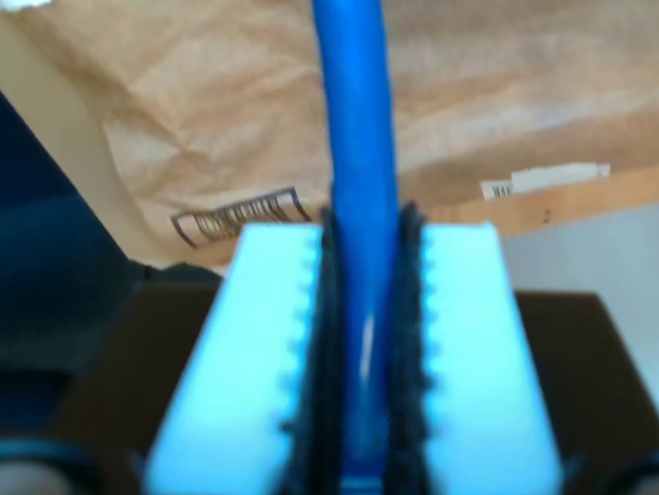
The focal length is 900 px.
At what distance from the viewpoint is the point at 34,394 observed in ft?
2.996

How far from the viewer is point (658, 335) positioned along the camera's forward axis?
1597mm

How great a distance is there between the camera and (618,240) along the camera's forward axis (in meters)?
1.730

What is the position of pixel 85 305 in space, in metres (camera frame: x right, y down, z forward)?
(-0.251, 0.060, 0.960)

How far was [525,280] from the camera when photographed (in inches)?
66.53

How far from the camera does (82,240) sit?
3.298 ft

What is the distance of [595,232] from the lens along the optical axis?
1744 mm

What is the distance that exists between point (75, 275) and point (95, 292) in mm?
32

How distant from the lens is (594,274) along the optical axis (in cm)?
168.7

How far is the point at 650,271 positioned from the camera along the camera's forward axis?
1.681 metres

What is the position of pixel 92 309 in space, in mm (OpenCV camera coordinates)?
(-243, 65, 957)

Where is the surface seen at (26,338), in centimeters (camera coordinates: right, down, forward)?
(-30.6, 9.2, 94.5)

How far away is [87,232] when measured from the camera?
101.0 cm
